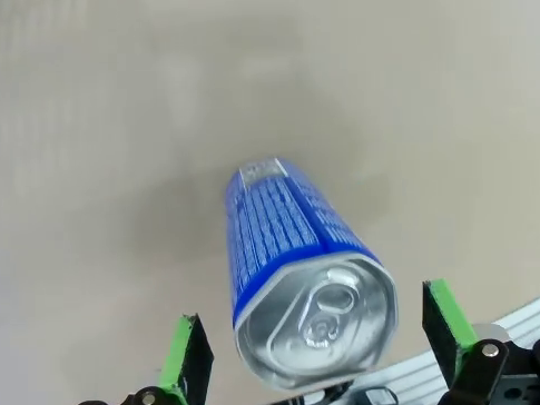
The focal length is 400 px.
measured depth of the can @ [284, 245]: 12.3 cm
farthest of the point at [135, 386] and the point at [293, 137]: The point at [135, 386]
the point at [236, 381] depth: 28.9 cm
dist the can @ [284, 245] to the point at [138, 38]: 15.5 cm
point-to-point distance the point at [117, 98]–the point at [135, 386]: 21.3 cm
